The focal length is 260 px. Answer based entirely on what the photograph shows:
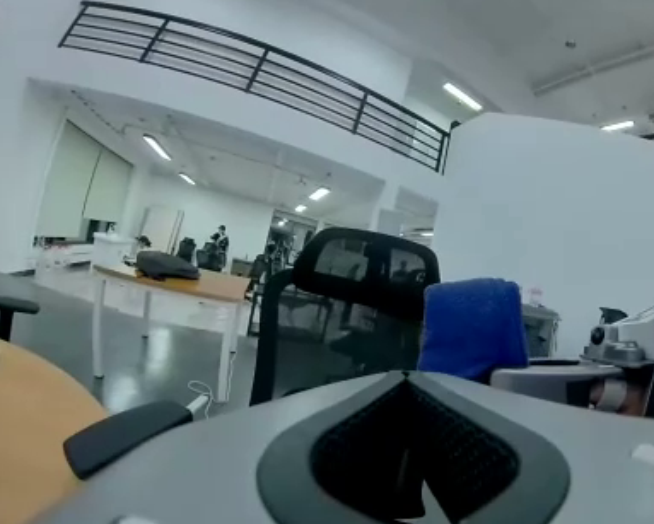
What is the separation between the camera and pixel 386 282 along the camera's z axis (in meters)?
0.59

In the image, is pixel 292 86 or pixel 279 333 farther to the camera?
pixel 292 86

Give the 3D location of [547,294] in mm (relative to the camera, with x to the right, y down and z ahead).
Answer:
(1920, 326, 1731)

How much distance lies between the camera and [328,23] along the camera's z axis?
320.5 cm

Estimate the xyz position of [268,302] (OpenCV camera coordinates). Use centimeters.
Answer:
(-14.5, 10.1, 65.4)

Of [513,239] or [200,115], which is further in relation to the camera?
[200,115]

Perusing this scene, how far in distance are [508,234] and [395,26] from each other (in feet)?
12.73

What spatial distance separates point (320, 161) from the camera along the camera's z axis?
3.46 m

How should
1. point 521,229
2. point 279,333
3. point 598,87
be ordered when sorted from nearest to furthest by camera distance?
point 279,333
point 521,229
point 598,87

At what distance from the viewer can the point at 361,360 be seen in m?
0.58

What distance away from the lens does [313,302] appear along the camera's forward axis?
0.64 m

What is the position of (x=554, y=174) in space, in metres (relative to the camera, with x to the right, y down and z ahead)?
(2.191, -0.879, 1.802)

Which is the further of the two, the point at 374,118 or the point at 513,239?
the point at 374,118

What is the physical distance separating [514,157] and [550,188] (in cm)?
72.8

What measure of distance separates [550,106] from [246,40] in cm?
663.5

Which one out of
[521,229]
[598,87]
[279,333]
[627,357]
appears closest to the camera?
[627,357]

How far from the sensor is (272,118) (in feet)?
10.07

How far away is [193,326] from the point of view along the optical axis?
3211 mm

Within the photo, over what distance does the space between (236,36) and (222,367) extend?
153.44 inches

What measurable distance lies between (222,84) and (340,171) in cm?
195.8

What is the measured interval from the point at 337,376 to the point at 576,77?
679.4 centimetres

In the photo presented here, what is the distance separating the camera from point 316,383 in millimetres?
584

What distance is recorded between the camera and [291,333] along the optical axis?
0.63 metres
